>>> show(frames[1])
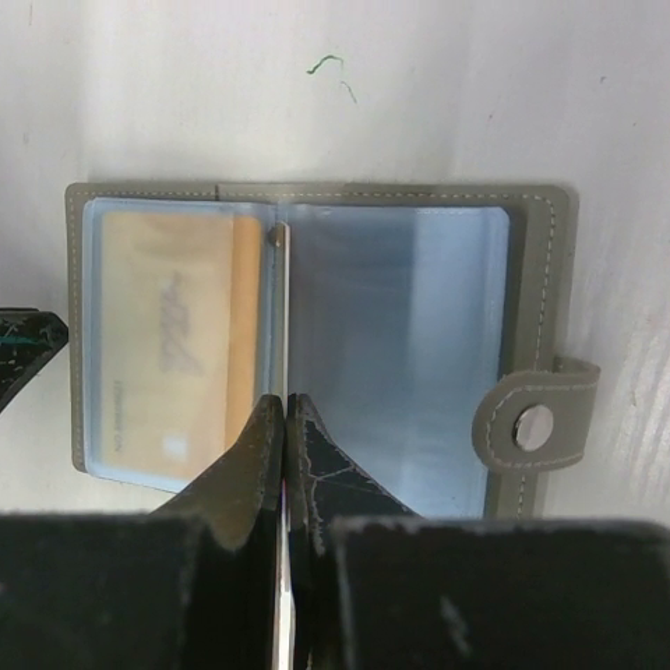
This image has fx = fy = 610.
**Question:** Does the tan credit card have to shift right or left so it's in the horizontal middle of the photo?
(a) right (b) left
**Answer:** a

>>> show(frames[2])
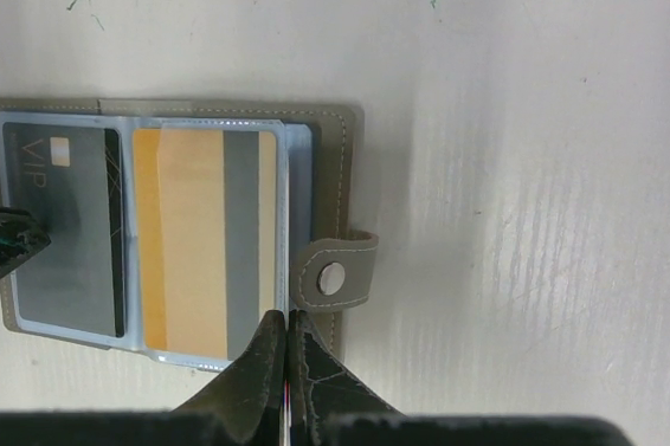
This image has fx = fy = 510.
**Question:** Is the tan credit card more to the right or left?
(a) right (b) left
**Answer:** b

